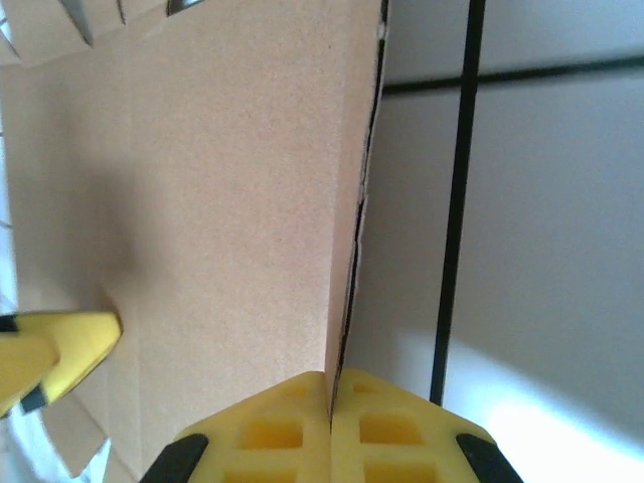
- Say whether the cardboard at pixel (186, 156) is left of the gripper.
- yes
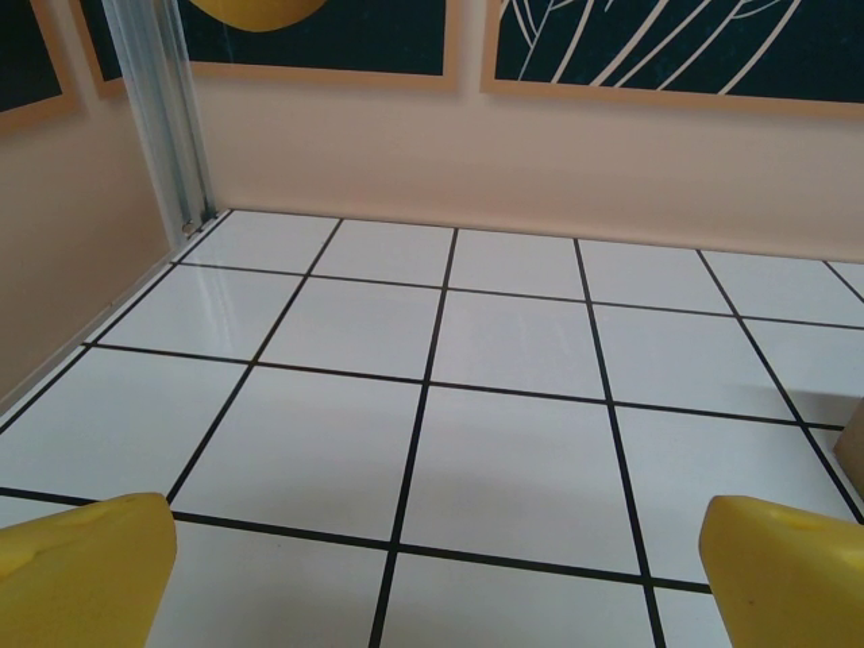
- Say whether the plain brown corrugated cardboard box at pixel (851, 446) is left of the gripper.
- no
